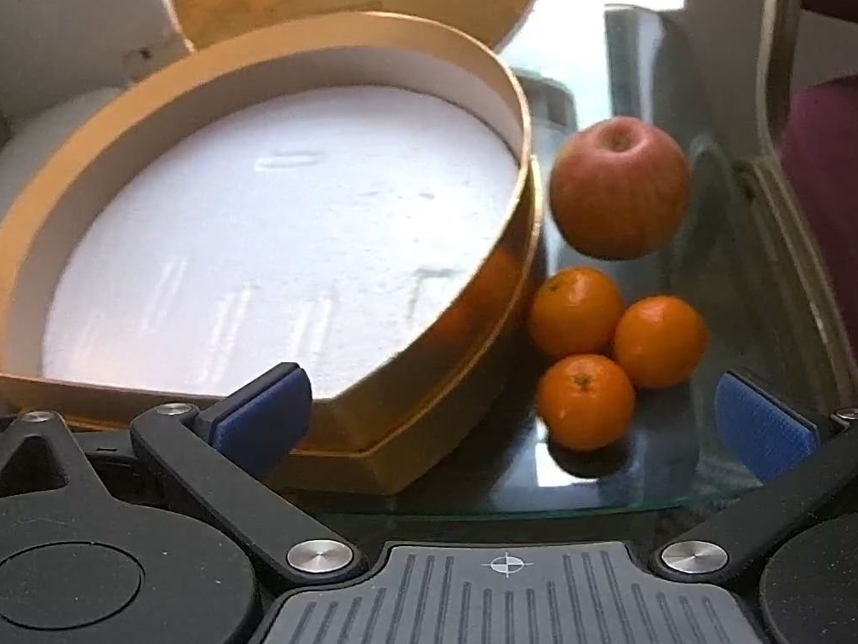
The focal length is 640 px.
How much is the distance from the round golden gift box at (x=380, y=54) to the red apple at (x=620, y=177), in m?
~0.225 m

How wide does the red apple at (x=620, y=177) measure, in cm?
~7.5 cm

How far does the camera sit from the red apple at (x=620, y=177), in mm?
~316 mm

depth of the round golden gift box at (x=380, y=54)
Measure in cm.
~44.5 cm

